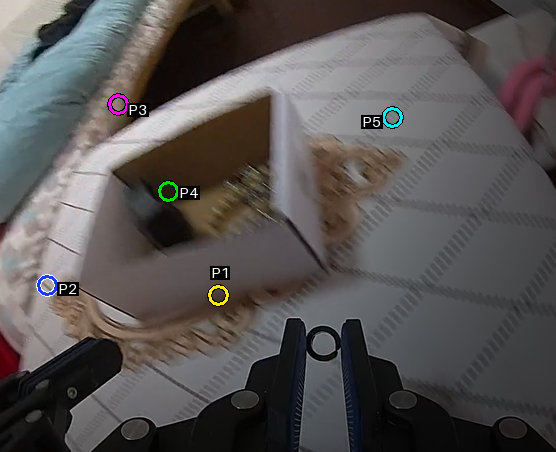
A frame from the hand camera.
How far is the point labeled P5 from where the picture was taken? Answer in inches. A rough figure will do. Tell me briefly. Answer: Somewhere near 11 inches.
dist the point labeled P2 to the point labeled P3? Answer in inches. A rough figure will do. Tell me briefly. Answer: Approximately 19 inches.
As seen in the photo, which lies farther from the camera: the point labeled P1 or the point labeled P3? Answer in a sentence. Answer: The more distant is the point labeled P3.
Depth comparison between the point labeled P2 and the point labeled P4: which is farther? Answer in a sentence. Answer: It's the point labeled P2.
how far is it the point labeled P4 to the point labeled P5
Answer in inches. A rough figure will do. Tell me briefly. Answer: ~8 inches
